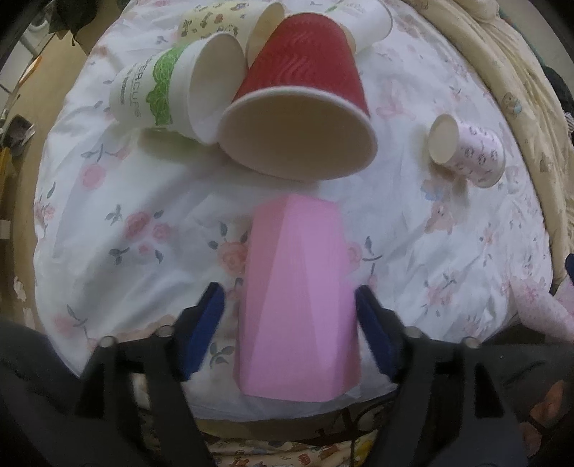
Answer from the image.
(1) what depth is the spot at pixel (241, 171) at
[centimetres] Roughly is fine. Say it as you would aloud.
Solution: fourteen centimetres
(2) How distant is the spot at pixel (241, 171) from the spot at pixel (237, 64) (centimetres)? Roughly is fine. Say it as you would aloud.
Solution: seven centimetres
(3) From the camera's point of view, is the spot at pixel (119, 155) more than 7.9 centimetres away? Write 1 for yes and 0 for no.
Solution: 1
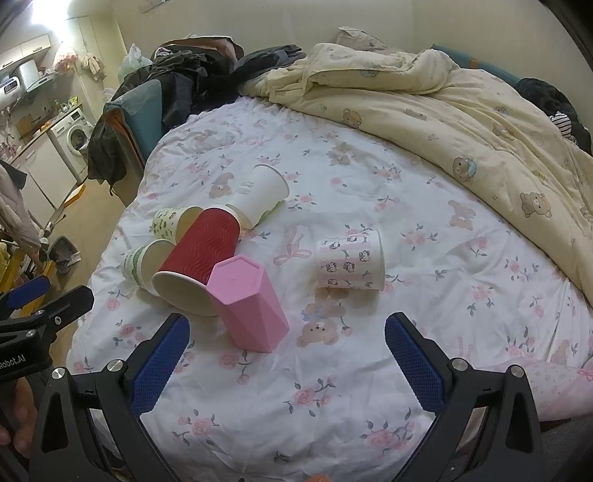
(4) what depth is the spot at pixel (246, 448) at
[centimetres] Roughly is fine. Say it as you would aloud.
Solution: fifteen centimetres
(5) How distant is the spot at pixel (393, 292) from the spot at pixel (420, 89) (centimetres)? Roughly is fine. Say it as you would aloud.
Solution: fifty-nine centimetres
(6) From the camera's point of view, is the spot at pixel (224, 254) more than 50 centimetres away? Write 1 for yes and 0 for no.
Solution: 0
